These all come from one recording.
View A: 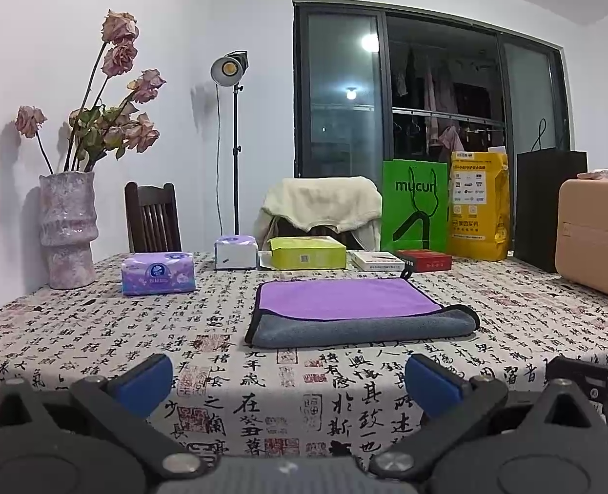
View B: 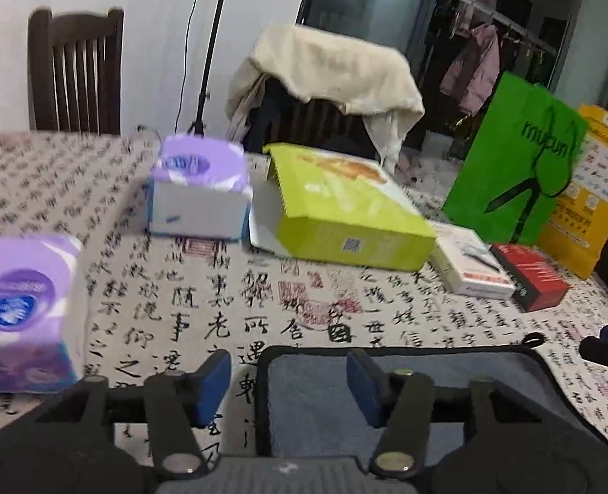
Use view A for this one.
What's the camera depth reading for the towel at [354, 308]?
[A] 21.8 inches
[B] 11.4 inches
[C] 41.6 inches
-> [A]
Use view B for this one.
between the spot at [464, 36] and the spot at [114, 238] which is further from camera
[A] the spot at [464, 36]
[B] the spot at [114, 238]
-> [A]
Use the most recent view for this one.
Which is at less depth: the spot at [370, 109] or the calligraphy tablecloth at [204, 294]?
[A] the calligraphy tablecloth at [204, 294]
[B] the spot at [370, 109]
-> [A]
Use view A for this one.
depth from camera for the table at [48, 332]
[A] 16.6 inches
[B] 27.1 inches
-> [A]
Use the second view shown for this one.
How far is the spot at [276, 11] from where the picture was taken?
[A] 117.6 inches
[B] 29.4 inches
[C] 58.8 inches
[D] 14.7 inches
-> [C]
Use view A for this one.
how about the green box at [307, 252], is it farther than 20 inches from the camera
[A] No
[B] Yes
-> [B]
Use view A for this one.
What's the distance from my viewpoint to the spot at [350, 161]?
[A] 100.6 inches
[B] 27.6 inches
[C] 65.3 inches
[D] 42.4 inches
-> [A]
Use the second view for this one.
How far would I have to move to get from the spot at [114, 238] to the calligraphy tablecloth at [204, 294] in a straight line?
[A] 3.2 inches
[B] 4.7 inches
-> [B]
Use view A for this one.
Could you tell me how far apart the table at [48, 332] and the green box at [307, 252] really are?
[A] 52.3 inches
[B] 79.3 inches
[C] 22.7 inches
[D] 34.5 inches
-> [C]
